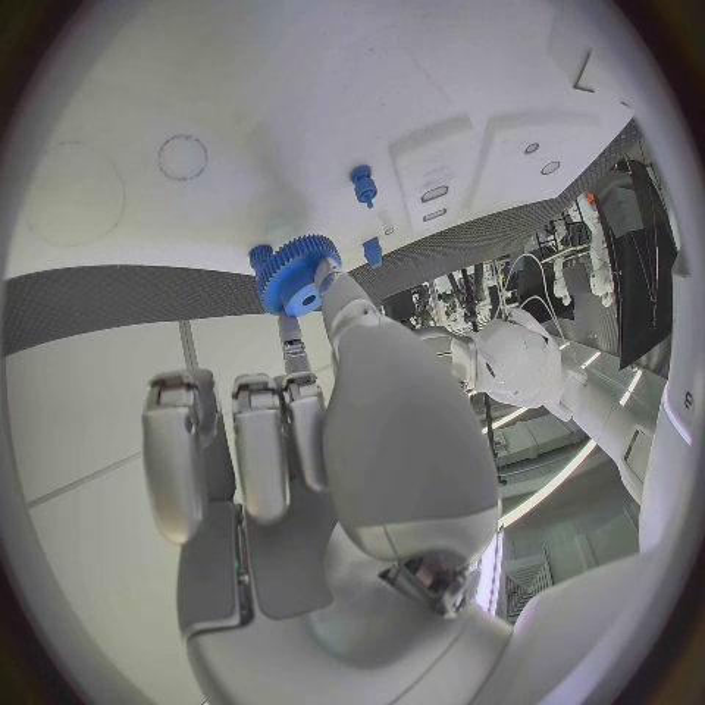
[INFO] farther-by the surface at (389, 272) vs the surface at (256, 162): 30 cm
[INFO] distance from camera to the surface at (337, 156): 9 cm
[INFO] straight-line distance the surface at (303, 226) to the surface at (256, 162): 7 cm
[INFO] camera range gap the surface at (504, 241) over the surface at (303, 226): 19 cm
[INFO] nearer to lens (the surface at (219, 254) / the surface at (200, 226)): The surface at (200, 226)
[INFO] line length the surface at (337, 156) to the surface at (389, 272): 31 cm
[INFO] Euclidean distance the surface at (200, 226) to the surface at (504, 241): 53 cm
